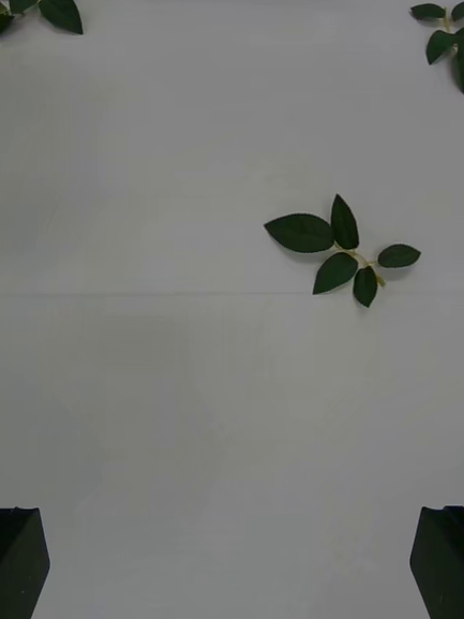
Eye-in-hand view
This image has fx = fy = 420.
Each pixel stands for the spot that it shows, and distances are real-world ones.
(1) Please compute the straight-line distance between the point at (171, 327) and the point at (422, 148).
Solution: roughly 0.368 m
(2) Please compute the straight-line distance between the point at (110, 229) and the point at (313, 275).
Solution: roughly 0.225 m
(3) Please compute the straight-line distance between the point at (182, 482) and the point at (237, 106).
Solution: roughly 0.435 m
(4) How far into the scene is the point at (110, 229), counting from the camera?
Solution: 0.459 m or so.
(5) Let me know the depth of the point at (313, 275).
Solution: About 0.448 m.
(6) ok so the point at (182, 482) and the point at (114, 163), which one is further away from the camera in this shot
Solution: The point at (114, 163) is more distant.
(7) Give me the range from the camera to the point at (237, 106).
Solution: 0.522 m from the camera.
